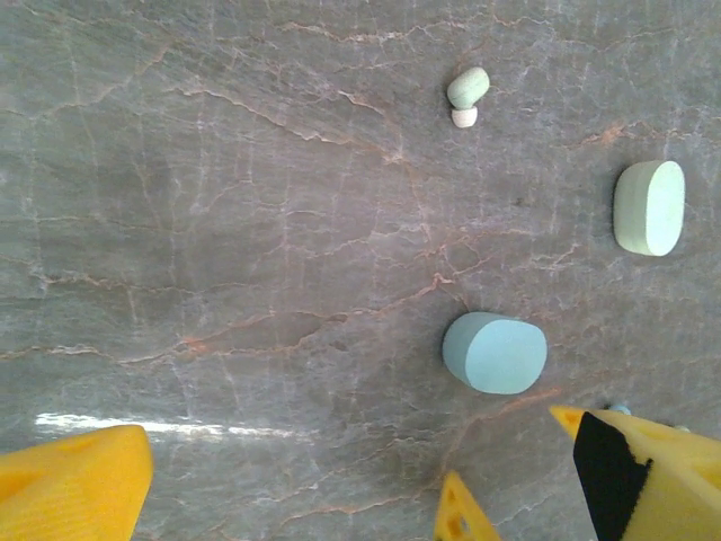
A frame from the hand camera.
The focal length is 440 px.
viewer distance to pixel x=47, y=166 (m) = 0.150
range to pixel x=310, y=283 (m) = 0.201
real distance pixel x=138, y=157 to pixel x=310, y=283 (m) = 0.086
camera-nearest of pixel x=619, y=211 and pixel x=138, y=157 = pixel x=138, y=157
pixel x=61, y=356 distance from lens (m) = 0.162
